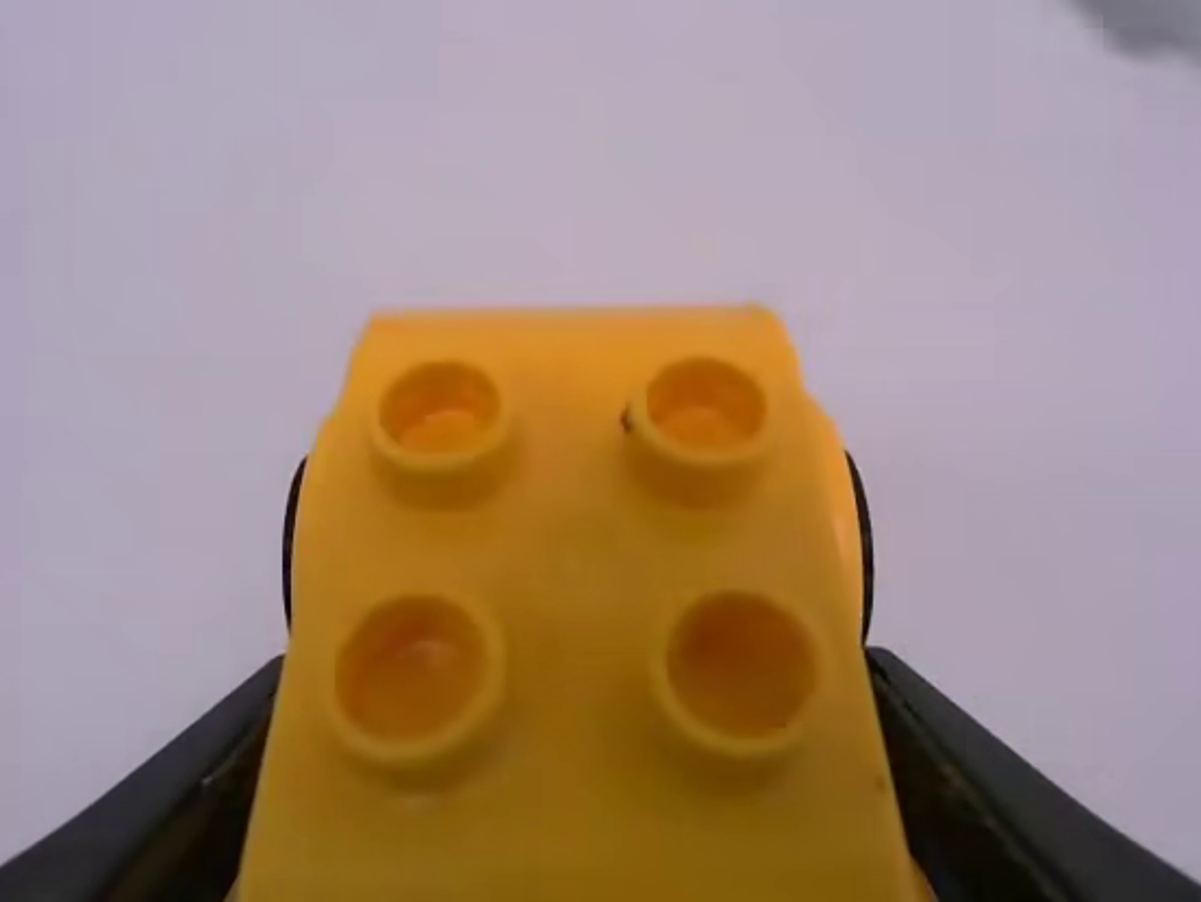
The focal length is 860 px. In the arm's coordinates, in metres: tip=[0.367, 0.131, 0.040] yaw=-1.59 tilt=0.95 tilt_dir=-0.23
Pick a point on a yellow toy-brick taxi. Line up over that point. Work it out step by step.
Yellow toy-brick taxi: pixel (578, 579)
Where the gripper would land: (586, 703)
Offset right in the picture ≈ -0.011 m
Offset up in the picture ≈ 0.004 m
Picture right, in the arm's axes = (cos(yaw), sin(yaw)) = (cos(-1.59), sin(-1.59)) = (-0.019, -1.000)
Picture up, in the arm's axes = (-sin(yaw), cos(yaw)) = (1.000, -0.019)
Move = offset right × picture right + offset up × picture up = -0.011 × (-0.019, -1.000) + 0.004 × (1.000, -0.019) = (0.004, 0.011) m
Target = tip + move = (0.367, 0.131) + (0.004, 0.011) = (0.371, 0.142) m
Distance to move = √(0.004² + 0.011²) = 0.012 m
Lined up before moving (within 0.02 m)? 0.012 < 0.02, so yes
